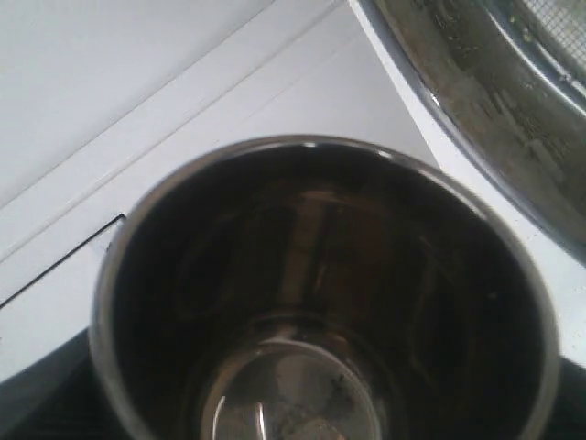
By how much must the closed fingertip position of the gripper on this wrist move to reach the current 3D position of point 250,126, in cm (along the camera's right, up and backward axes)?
(-6.9, 15.0, -61.5)

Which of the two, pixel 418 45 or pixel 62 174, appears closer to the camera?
pixel 418 45

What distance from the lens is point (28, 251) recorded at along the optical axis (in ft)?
2.306

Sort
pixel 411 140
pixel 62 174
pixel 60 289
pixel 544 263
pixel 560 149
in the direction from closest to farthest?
pixel 560 149 → pixel 544 263 → pixel 62 174 → pixel 60 289 → pixel 411 140

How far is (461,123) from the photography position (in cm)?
16.0

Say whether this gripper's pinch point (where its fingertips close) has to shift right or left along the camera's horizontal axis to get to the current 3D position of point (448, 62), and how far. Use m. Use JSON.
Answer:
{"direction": "right", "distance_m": 0.055}

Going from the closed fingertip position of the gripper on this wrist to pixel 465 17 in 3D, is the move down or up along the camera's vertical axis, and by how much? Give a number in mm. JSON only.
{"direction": "up", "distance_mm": 97}

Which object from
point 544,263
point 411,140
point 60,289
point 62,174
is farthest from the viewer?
point 411,140

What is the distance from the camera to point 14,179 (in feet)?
2.181

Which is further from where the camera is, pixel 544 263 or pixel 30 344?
pixel 30 344

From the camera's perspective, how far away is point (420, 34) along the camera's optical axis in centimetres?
16.3

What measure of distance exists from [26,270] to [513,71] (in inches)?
29.75

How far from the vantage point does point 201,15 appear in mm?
663

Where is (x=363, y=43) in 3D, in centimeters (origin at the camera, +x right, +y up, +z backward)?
(11.6, 25.5, -74.0)

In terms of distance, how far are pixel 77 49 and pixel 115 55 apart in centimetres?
5.0

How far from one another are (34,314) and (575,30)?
0.822 metres

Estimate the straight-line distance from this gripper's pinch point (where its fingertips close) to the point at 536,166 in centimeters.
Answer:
9.7

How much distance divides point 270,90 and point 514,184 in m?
0.606

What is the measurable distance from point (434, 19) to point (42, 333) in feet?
2.652

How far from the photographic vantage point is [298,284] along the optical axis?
127mm

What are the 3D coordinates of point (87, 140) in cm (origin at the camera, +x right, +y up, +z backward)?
(-30.4, 8.8, -67.5)

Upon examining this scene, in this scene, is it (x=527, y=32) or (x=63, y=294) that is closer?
(x=527, y=32)

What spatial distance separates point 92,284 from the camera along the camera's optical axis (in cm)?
75.2

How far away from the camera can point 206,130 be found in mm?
718

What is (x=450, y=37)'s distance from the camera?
16.4cm

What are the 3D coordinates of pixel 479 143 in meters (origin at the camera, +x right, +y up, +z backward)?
(0.065, 0.020, -0.158)

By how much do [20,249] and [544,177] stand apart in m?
0.746
